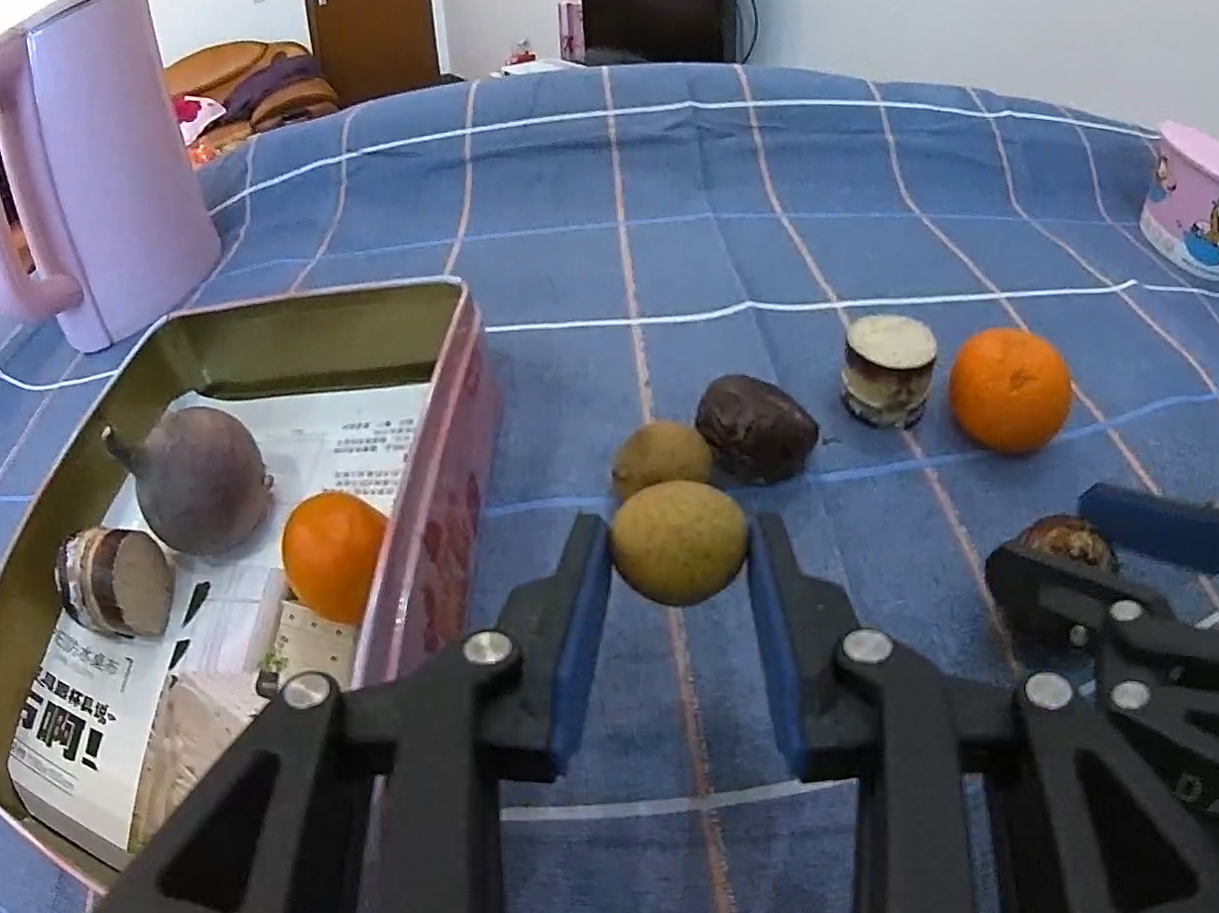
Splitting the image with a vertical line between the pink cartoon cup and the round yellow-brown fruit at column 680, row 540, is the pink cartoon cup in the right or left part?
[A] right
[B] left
A
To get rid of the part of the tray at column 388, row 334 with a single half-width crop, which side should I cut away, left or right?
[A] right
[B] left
B
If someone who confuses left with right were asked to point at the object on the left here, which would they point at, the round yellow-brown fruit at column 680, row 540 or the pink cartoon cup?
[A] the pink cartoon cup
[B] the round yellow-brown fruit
A
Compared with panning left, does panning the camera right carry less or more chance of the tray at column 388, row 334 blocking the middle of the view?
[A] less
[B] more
A
